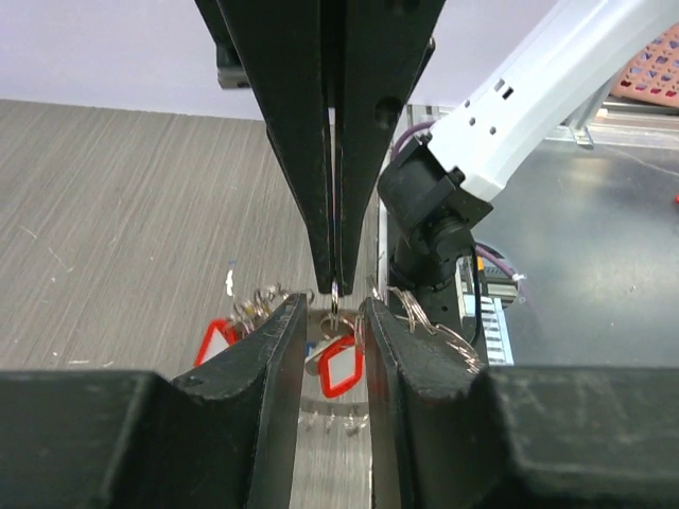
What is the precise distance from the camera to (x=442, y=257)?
1.133 feet

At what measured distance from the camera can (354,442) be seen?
1.117 feet

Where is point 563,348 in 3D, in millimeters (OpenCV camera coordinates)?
(217, 89, 399)

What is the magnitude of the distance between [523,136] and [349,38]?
238mm

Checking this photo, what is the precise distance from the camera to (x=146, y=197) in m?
0.496

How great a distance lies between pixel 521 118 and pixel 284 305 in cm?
23.9

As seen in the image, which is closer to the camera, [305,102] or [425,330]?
[305,102]

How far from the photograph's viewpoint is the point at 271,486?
0.078 m

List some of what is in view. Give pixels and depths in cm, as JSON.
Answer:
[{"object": "red-tagged key", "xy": [340, 366], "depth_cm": 19.0}]

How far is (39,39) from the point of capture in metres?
0.585

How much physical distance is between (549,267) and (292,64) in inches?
17.16

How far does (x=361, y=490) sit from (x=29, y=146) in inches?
22.86

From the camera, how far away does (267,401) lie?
71 millimetres

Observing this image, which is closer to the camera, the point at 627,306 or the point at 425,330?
the point at 425,330

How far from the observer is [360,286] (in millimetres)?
434

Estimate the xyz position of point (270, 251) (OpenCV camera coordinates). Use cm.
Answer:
(-7.6, -0.5, 45.6)

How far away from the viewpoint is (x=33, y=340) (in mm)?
381

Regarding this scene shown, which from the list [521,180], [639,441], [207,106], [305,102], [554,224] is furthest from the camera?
[207,106]
